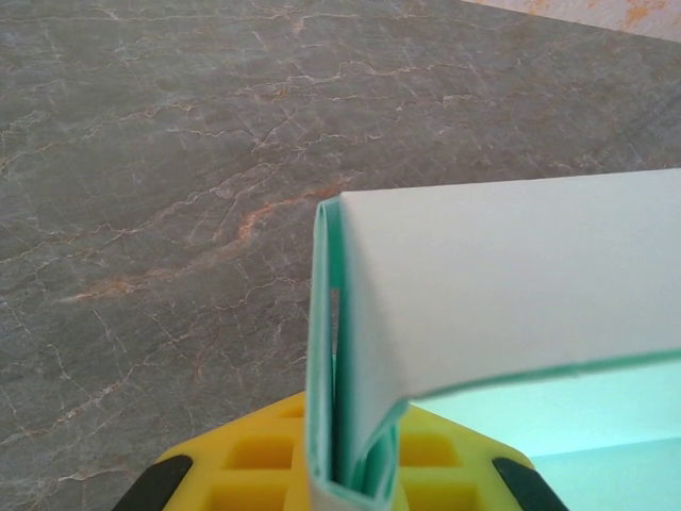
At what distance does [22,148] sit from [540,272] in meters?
0.267

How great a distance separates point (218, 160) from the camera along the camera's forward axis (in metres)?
0.262

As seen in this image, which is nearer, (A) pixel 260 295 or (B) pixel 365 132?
(A) pixel 260 295

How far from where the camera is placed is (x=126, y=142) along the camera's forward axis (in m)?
0.249

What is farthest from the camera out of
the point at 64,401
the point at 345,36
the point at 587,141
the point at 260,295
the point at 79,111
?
the point at 587,141

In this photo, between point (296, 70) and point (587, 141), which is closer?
point (296, 70)

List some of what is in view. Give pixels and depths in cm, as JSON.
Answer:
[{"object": "paper box", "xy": [511, 287], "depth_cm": 7.7}, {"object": "table", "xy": [160, 160], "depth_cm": 25.0}]

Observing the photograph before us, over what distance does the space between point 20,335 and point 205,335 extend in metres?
0.081

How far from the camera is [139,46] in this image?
28.7 centimetres

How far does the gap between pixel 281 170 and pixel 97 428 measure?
17.4 cm

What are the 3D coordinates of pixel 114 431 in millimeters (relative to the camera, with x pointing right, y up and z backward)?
(-97, -77, -182)

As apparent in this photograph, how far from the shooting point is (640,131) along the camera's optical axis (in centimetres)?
42.5

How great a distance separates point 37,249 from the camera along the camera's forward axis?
0.207 m

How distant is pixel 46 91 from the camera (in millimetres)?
250

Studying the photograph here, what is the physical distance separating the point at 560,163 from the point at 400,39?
0.180 metres

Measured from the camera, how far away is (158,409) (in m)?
0.190

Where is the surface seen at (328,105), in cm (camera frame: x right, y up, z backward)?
(-0.5, 11.3, -31.3)

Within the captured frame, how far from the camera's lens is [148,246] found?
224 mm
